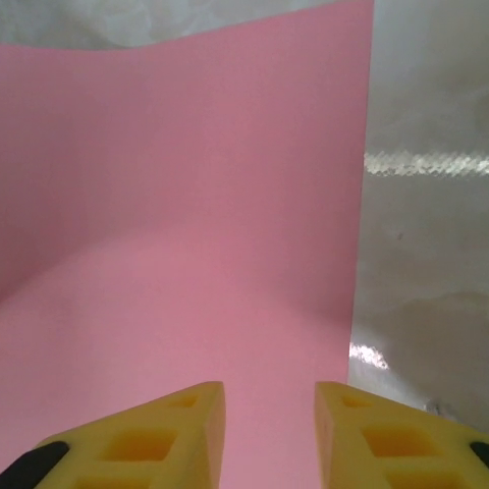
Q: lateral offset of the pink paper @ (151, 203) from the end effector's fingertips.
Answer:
left by 1.6 inches
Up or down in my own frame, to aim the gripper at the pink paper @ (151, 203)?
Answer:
up
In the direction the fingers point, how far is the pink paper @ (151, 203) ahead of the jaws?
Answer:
2.4 inches
